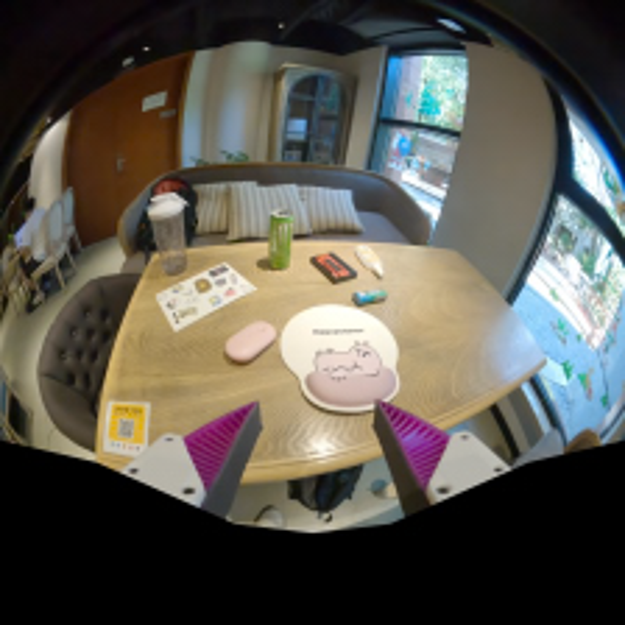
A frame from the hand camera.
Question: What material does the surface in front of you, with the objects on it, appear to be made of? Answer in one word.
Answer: Wood

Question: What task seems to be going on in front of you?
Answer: You seem to be getting ready to pick up or arrange the items on the table, though your gripper is not holding anything yet.

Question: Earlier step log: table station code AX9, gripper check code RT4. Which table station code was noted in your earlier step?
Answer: Station code AX9

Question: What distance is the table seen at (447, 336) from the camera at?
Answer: Approximately 0.51 meters.

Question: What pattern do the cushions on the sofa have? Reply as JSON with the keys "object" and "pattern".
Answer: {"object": "sofa cushions", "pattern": "stripes"}

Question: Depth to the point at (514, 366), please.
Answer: Approximately 0.44 meters.

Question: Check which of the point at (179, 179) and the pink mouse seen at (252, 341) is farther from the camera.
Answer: The point at (179, 179).

